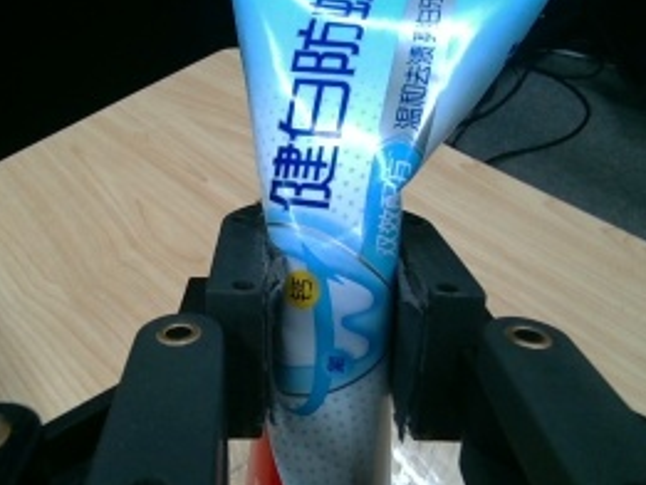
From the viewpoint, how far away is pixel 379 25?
3.32 inches

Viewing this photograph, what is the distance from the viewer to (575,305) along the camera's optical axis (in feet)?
1.220

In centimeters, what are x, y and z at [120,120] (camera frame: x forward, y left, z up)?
(53.2, 20.8, 12.5)

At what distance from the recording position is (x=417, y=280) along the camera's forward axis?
0.083 m

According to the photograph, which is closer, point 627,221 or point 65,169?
point 65,169

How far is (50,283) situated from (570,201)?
127.7 centimetres

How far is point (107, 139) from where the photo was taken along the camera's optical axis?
511mm

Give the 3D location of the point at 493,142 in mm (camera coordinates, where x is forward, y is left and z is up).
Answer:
(1529, -470, 279)

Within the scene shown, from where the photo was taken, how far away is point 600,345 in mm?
352

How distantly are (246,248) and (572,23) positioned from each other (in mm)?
2026

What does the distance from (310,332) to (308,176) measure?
0.025m

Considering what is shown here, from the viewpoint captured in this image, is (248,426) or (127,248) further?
(127,248)

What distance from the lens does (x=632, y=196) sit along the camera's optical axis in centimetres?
137.4

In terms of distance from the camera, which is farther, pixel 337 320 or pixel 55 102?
pixel 55 102

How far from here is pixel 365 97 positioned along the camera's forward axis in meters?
0.085

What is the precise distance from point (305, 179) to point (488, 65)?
0.112 feet

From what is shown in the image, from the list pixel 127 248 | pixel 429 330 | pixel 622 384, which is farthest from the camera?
pixel 127 248

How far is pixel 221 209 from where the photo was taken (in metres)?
0.441

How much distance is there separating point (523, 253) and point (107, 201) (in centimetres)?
33.7

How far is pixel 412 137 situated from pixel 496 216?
1.194ft

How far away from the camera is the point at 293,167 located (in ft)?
0.283

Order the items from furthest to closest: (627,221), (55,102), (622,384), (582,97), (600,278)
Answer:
(582,97), (627,221), (55,102), (600,278), (622,384)

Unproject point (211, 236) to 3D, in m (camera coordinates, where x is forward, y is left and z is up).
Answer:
(0.420, 0.088, 0.005)
